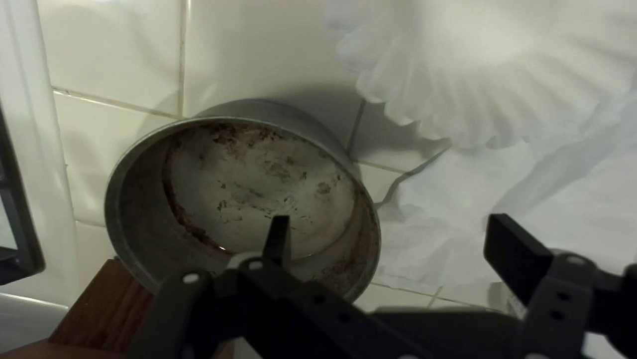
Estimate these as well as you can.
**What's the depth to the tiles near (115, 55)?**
Somewhere near 218 millimetres.

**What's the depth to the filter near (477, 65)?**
Somewhere near 205 millimetres.

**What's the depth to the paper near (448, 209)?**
Somewhere near 252 millimetres.

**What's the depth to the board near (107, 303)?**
Somewhere near 271 millimetres.

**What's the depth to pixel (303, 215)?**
Somewhere near 271 millimetres.

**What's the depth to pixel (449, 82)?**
Somewhere near 196 millimetres.

